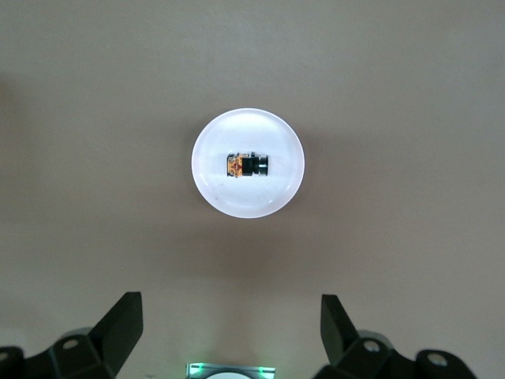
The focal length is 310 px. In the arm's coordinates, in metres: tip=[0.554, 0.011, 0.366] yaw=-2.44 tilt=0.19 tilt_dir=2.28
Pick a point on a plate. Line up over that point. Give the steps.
Plate: at (245, 130)
Going straight down, the gripper lands at: (245, 164)
Offset right in the image ≈ 0.000 m
Offset up in the image ≈ 0.050 m
Image right, in the arm's axes = (cos(yaw), sin(yaw)) = (cos(-2.44), sin(-2.44)) = (-0.764, -0.645)
Image up, in the arm's axes = (-sin(yaw), cos(yaw)) = (0.645, -0.764)
Move = offset right × image right + offset up × image up = 0.000 × (-0.764, -0.645) + 0.050 × (0.645, -0.764) = (0.032, -0.038) m
New position = tip + move = (0.554, 0.011) + (0.032, -0.038) = (0.586, -0.027) m
Distance to move = √(0.032² + (-0.038)²) = 0.050 m
Lined up before moving (within 0.02 m)? 0.050 ≥ 0.02, so no
